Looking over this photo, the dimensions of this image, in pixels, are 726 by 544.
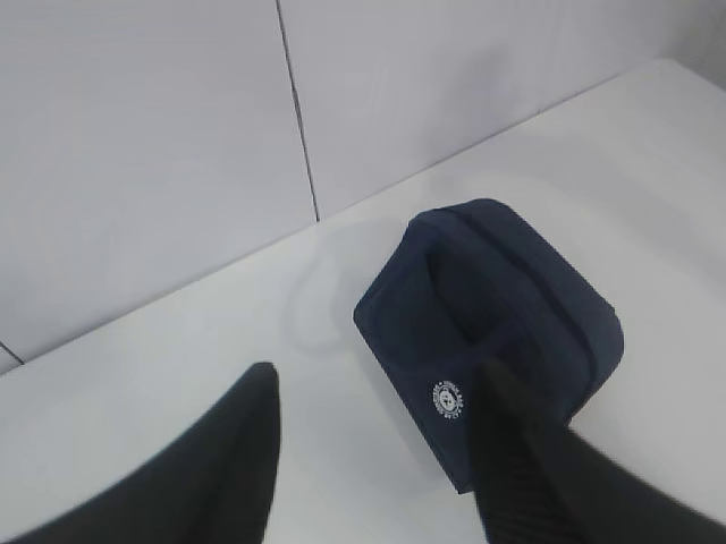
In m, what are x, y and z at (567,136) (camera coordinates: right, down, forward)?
(0.289, -0.166, 0.792)

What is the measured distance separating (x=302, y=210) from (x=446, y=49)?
10.08 inches

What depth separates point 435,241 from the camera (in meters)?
0.470

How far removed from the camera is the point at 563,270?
455 millimetres

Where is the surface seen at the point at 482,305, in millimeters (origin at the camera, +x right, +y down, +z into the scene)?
(97, 42, 452)

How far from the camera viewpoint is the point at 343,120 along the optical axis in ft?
2.070

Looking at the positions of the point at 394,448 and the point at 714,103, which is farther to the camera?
the point at 714,103

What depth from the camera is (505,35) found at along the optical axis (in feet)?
2.211

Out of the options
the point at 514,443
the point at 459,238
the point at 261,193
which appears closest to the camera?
the point at 514,443

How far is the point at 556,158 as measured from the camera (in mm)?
771

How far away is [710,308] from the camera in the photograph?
62.7 centimetres

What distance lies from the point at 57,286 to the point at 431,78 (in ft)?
1.545

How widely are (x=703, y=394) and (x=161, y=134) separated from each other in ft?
1.942

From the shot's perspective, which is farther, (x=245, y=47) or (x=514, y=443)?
(x=245, y=47)

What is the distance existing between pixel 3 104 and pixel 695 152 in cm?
79.7

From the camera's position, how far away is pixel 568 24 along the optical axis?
0.721m

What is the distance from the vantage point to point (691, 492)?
52.1cm
